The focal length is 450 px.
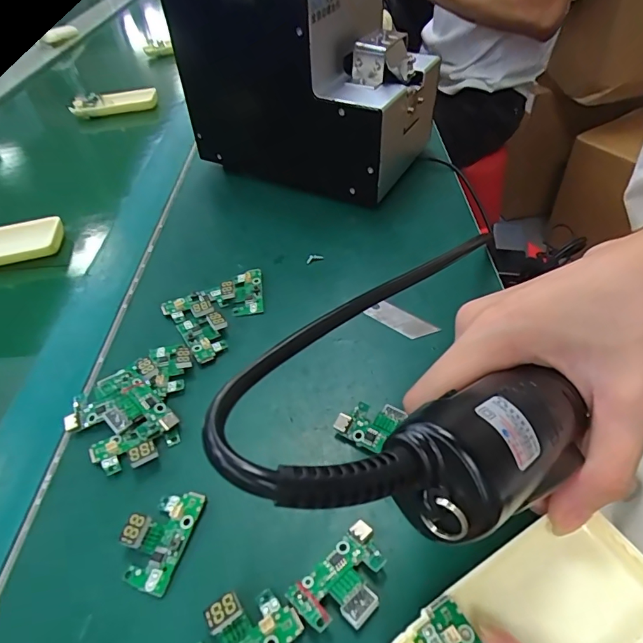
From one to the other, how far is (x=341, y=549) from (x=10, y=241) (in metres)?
0.374

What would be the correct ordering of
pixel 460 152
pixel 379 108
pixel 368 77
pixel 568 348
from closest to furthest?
1. pixel 568 348
2. pixel 379 108
3. pixel 368 77
4. pixel 460 152

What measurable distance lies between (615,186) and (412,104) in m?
1.353

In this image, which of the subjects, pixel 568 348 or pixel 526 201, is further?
pixel 526 201

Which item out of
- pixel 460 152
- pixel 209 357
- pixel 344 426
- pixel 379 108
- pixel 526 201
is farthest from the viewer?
pixel 526 201

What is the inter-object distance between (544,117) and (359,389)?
60.94 inches

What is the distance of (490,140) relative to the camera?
0.970 metres

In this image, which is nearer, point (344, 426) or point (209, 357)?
point (344, 426)

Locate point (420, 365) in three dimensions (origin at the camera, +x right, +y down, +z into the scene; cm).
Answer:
(5.5, 2.4, 24.8)

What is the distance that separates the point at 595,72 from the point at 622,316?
131.5 centimetres

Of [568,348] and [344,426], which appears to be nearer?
[568,348]

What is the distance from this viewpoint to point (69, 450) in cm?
22.3

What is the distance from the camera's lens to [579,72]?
1.145 meters

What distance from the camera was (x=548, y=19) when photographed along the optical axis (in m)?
0.717

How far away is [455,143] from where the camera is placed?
921mm

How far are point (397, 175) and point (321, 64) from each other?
10.9 centimetres

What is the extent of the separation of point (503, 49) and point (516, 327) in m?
0.901

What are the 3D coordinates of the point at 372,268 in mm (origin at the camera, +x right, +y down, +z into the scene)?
(36, -38, 316)

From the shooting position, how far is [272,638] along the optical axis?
0.527 ft

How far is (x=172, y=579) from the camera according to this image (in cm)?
17.8

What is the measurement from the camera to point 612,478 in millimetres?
160

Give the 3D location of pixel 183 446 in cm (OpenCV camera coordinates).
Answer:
(-6.9, 6.2, 22.1)

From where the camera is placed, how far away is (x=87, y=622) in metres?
0.170
